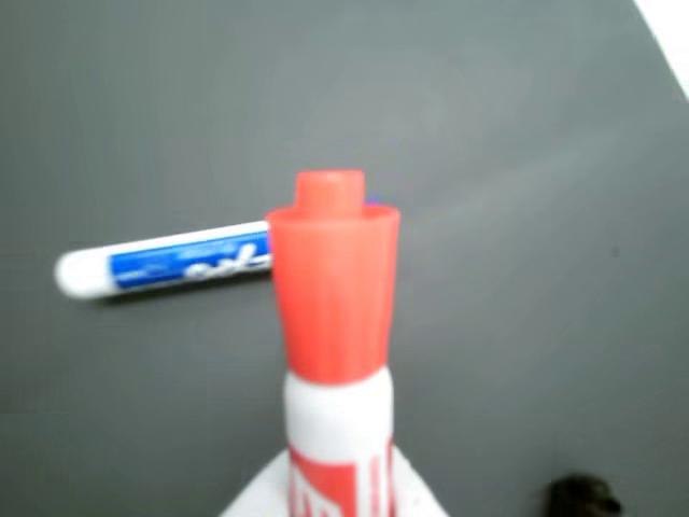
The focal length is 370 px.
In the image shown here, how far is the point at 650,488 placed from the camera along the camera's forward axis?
0.129 m

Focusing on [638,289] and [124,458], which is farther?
[124,458]

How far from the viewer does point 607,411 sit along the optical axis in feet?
0.428

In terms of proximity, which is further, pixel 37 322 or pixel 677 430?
pixel 37 322

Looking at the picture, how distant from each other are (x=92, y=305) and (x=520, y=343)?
0.544ft

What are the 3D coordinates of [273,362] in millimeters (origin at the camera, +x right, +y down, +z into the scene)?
(-26, 38, 143)

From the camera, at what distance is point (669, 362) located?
5.00 inches

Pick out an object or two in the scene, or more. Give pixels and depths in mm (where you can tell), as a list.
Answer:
- red marker (335, 312)
- blue marker (163, 262): 128 mm

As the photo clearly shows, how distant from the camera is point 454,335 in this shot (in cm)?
13.5

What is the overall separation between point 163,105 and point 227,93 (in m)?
0.026

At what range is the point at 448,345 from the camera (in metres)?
0.135

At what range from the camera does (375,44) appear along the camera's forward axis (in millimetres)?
132

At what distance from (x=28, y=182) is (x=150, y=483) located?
0.440 feet

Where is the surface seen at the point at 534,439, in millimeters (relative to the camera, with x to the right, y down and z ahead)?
(69, 63, 134)

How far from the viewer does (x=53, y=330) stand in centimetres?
15.6

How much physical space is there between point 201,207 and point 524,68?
12.4 cm

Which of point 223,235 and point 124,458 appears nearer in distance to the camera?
point 223,235

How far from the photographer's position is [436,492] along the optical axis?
0.139 m
